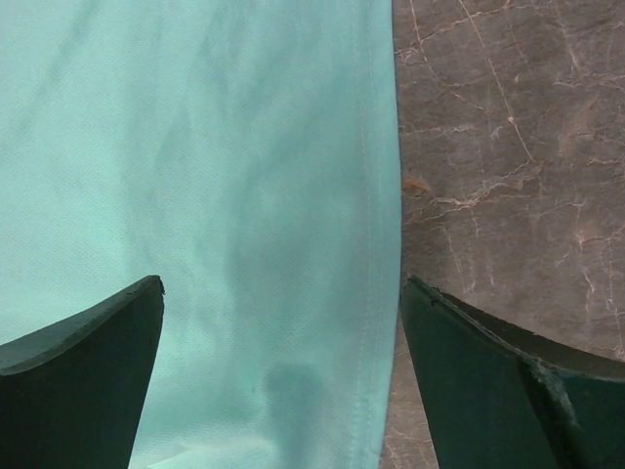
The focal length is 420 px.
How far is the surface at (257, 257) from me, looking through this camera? Approximately 190 millimeters.
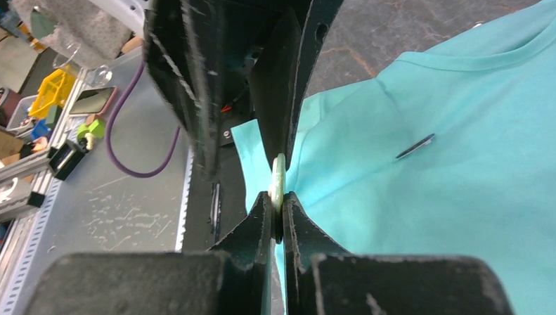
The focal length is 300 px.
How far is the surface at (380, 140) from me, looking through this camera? Approximately 332 millimeters.
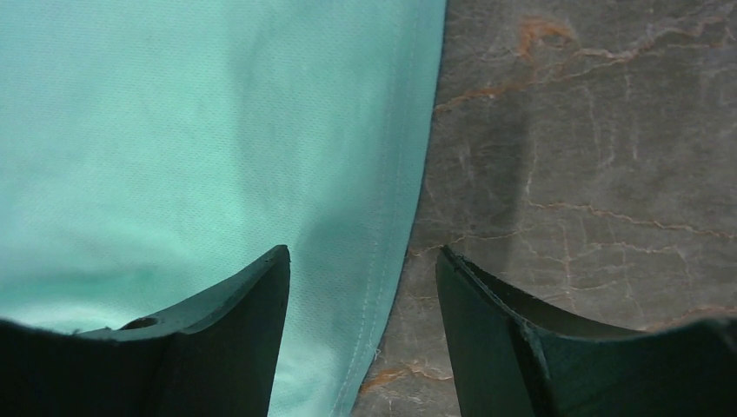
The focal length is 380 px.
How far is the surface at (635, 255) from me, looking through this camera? Approximately 151 millimeters.
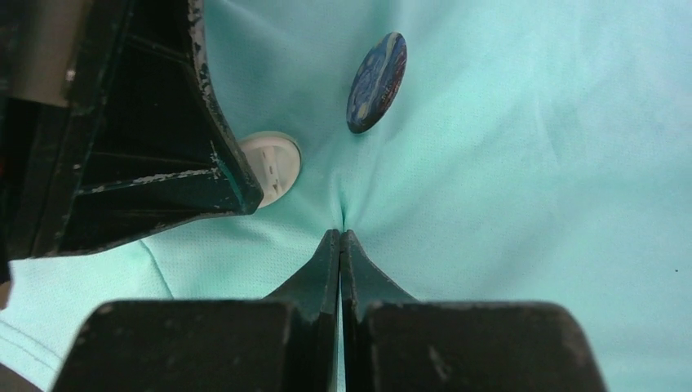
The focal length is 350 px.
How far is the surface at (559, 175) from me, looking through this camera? Approximately 178 millimeters.
